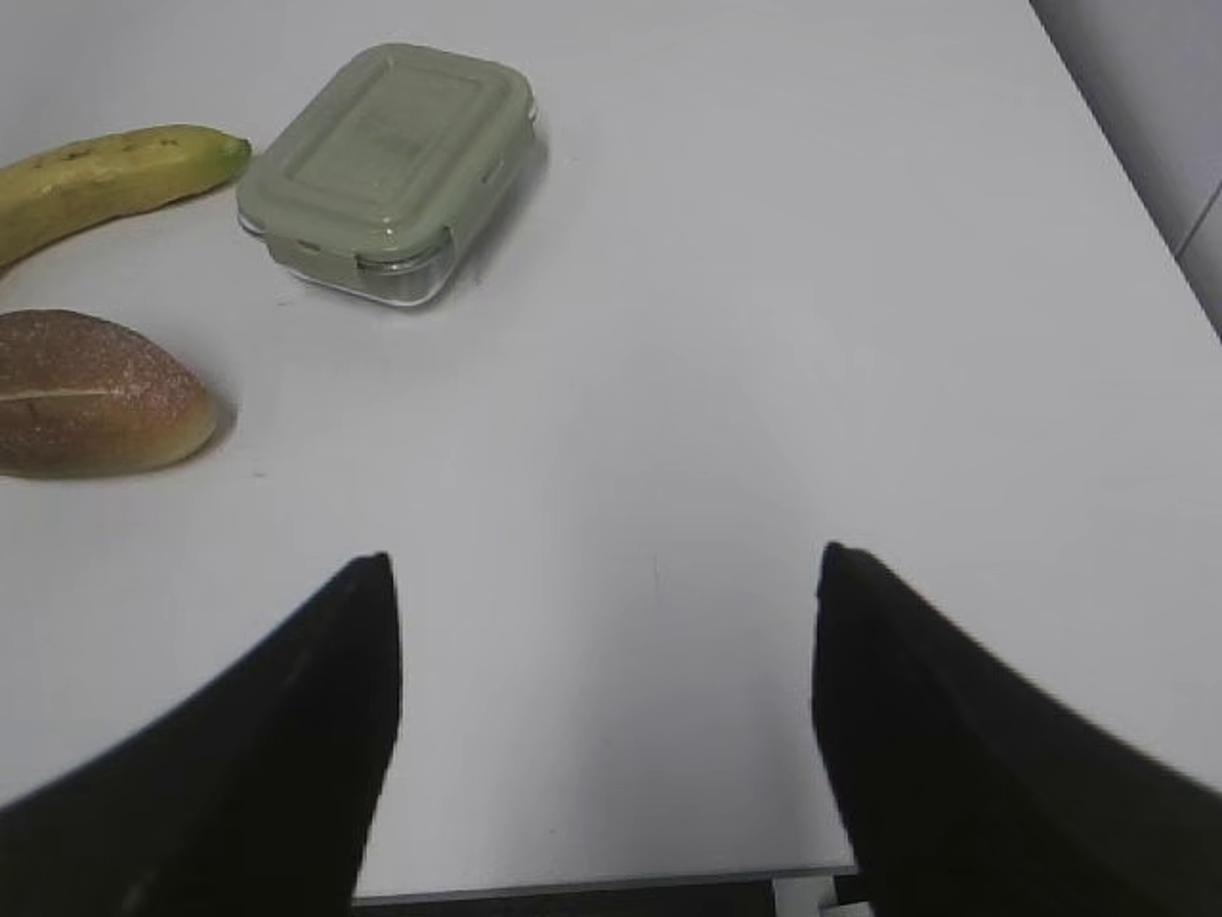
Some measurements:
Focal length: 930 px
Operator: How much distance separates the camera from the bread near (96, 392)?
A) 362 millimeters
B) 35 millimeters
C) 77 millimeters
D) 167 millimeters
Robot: A) 362 millimeters
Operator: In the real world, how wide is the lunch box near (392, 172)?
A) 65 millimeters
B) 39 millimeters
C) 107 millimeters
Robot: C) 107 millimeters
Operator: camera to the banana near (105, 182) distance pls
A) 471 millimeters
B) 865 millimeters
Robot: A) 471 millimeters
